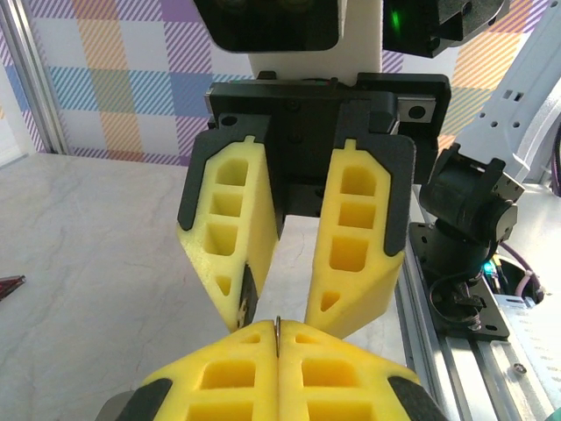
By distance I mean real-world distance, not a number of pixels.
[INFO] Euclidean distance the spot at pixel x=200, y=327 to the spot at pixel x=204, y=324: 0.2 inches
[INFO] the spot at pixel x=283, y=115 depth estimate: 5.2 inches
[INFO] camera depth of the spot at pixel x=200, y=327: 13.7 inches
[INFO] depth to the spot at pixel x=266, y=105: 5.1 inches
